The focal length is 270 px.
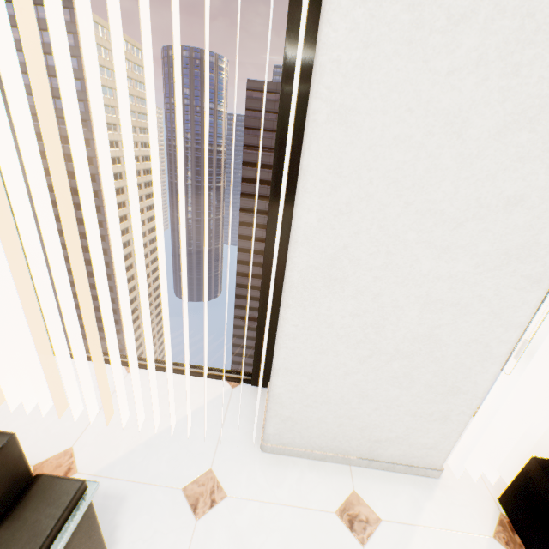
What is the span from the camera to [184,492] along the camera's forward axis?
52.2 inches

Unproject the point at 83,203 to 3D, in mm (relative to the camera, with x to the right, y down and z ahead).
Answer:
(-43392, -16089, 62406)

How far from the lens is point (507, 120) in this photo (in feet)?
2.71

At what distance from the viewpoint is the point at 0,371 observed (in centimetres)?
183

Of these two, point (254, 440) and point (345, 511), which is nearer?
point (345, 511)

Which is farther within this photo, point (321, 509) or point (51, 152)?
point (51, 152)

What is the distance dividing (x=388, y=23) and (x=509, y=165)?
22.3 inches

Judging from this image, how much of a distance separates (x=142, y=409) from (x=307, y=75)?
2012mm

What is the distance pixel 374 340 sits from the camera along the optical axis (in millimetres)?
1189

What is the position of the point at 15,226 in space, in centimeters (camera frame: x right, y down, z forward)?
(-6245, -1166, 6606)

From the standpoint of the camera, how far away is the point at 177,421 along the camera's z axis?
65.1 inches

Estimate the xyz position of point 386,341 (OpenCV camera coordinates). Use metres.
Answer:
(0.48, 0.29, 1.19)

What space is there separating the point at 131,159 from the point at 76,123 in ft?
49.7

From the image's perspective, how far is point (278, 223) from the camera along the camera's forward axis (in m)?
1.46

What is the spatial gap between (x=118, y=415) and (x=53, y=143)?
77284mm

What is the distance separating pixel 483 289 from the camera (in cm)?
105

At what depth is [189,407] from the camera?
1751mm

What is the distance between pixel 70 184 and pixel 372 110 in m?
77.7

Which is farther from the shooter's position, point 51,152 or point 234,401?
point 51,152

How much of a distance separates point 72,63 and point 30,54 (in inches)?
314

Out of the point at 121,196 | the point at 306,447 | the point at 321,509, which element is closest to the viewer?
the point at 321,509

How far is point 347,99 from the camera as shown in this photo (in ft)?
2.74

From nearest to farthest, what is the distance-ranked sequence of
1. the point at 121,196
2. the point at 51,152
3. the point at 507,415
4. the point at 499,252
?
the point at 499,252, the point at 507,415, the point at 51,152, the point at 121,196
